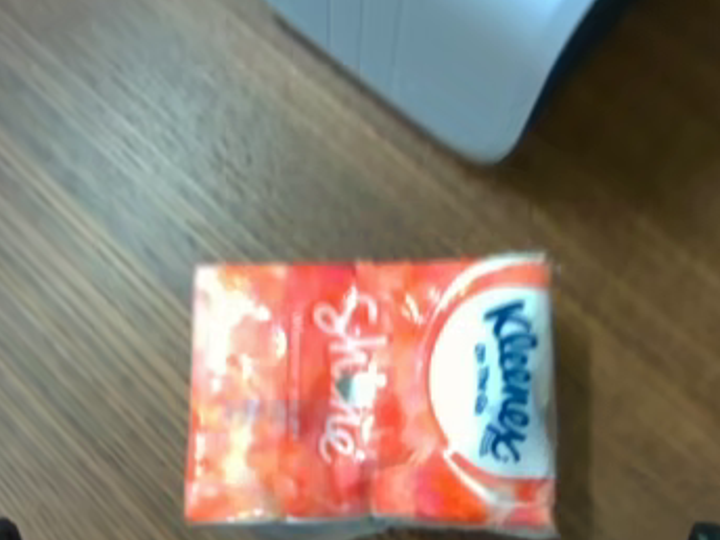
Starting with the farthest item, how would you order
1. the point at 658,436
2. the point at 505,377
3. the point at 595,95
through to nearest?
1. the point at 595,95
2. the point at 658,436
3. the point at 505,377

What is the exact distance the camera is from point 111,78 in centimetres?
18.8

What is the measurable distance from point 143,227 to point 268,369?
6.6cm

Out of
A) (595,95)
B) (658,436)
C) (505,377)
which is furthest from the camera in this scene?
(595,95)

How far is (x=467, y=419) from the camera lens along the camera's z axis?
0.406ft

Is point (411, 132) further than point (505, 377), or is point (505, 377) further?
point (411, 132)

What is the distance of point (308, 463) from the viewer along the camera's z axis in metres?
0.126

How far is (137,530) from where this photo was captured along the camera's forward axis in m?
0.157

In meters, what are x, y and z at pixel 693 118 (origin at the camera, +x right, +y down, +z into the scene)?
(0.082, -0.037, 0.168)

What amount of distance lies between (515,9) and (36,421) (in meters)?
0.144

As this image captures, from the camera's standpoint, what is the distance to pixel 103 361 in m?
0.169

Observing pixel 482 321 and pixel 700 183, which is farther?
pixel 700 183

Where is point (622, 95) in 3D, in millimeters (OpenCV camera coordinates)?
(65, -43, 171)

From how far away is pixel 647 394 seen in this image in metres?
0.153

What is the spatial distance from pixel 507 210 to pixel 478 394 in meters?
0.059

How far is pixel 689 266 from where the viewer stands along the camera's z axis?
159 mm

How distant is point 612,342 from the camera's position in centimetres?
15.7

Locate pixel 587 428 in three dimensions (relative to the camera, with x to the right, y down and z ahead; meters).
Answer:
(0.052, 0.036, 0.153)

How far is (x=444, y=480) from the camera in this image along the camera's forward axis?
0.123 metres

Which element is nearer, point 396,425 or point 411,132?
point 396,425

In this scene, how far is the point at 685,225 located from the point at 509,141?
0.050 m

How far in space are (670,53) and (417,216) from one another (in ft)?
0.248
